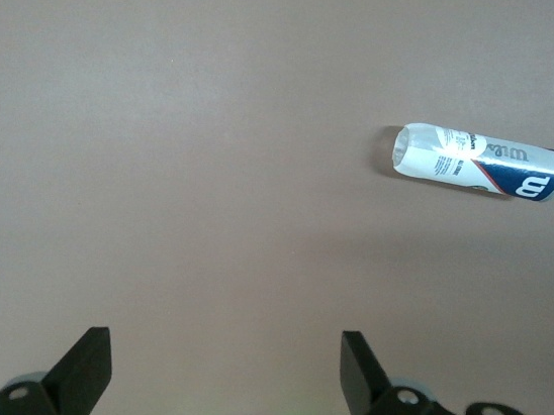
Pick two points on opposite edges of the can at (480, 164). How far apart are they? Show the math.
Physical size ≈ 7.1 cm
Edges: (476, 188), (486, 136)
Apparent size = sqrt((486 - 476)^2 + (188 - 136)^2) = 53 px
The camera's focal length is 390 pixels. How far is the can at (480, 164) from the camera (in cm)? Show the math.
Depth = focal length * physical size / apparent size = 390 * 7.1 / 53 = 52.2 cm
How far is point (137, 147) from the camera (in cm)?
61.3
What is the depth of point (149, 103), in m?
0.599
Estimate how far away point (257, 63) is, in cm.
58.0
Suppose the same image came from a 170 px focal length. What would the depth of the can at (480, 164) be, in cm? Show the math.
Depth = focal length * physical size / apparent size = 170 * 7.1 / 53 = 22.8 cm
